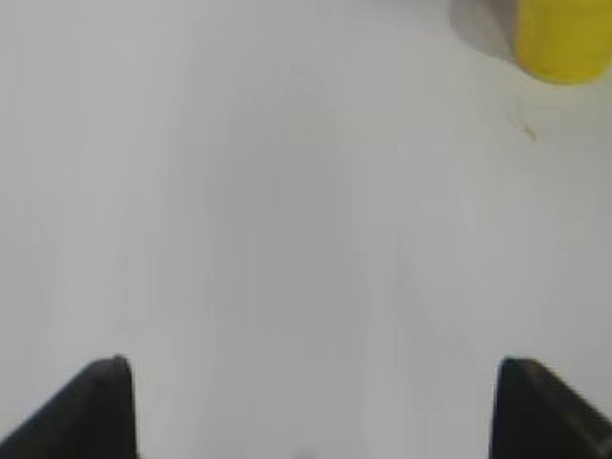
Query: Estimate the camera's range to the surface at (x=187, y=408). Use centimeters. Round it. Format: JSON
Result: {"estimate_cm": 31}
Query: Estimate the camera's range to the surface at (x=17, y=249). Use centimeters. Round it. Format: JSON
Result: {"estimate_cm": 37}
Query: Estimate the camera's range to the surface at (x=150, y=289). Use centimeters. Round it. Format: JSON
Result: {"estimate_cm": 35}
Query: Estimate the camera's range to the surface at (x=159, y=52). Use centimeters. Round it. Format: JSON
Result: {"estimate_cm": 45}
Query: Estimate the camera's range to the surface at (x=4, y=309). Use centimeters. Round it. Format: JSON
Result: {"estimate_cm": 35}
